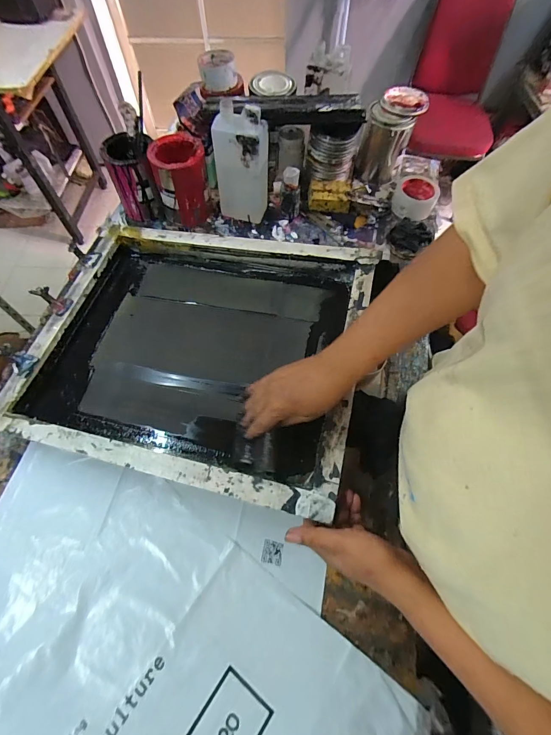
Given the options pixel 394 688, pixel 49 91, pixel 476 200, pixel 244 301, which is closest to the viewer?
pixel 476 200

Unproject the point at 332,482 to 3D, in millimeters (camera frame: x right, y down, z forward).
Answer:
(71, 145, 442)

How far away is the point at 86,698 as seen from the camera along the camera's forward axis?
16.91 inches

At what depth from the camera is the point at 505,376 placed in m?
0.235

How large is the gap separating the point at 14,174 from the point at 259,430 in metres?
2.044

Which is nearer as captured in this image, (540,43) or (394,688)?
(394,688)

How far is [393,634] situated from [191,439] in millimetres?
379

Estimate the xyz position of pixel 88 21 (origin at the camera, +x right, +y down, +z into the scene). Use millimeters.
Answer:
(-910, -1682, 1535)

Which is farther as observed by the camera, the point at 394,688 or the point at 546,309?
the point at 394,688

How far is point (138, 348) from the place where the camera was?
2.012 ft

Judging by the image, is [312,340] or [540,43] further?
[540,43]

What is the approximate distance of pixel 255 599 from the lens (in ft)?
1.568

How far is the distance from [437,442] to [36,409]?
0.581 meters

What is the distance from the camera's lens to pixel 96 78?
1670 millimetres

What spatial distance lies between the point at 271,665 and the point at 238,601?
0.268ft

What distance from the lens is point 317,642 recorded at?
460 millimetres

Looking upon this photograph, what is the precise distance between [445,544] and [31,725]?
0.525 m

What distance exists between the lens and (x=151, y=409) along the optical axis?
55.4cm

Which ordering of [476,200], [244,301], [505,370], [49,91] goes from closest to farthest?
[505,370]
[476,200]
[244,301]
[49,91]

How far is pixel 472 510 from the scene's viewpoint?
0.838 ft

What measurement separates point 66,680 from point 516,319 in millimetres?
627

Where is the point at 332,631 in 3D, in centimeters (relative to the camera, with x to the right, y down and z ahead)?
(7.4, 34.6, 46.6)

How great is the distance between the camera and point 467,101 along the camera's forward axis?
1.696 m
